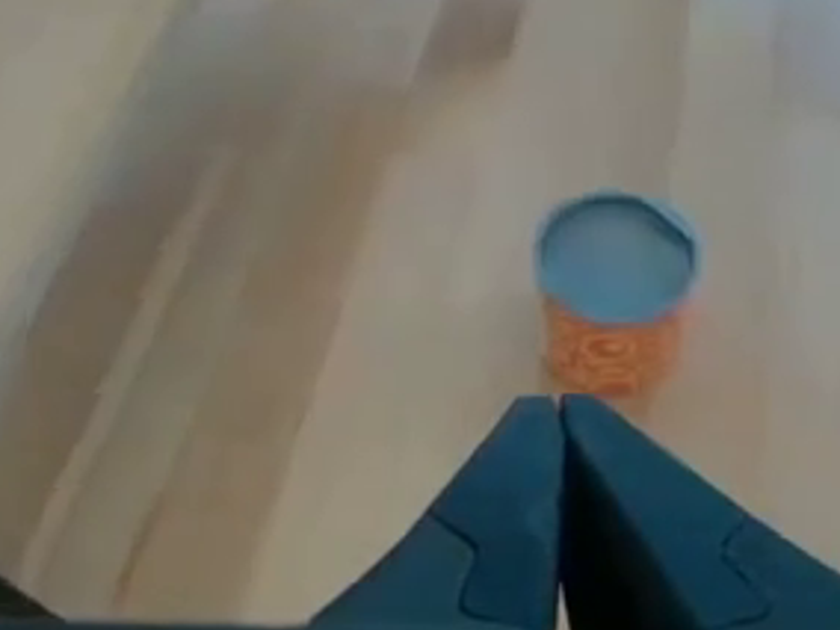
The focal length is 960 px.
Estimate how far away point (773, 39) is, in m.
0.520
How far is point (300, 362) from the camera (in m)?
0.422
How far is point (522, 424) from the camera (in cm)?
9.6
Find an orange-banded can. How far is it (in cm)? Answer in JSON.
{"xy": [619, 258], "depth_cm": 38.0}
